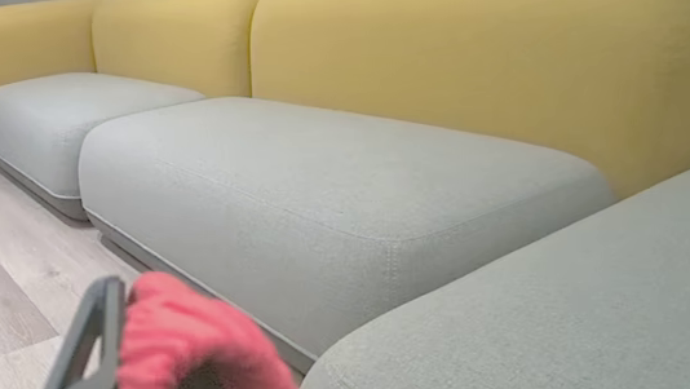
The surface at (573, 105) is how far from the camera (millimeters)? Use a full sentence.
The camera sees the surface at (573, 105) at a depth of 1315 millimeters.
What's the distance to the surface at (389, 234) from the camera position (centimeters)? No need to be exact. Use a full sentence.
The surface at (389, 234) has a depth from the camera of 96 centimeters.
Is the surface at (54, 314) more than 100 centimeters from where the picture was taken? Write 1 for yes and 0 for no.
1
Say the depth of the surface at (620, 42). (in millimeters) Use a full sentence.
Along the camera's viewing axis, the surface at (620, 42) is 1237 millimeters out.
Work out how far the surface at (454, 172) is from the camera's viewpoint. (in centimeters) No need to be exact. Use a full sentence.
In this image, the depth of the surface at (454, 172) is roughly 114 centimeters.
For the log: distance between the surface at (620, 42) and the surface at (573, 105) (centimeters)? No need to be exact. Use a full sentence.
The Euclidean distance from the surface at (620, 42) to the surface at (573, 105) measures 13 centimeters.
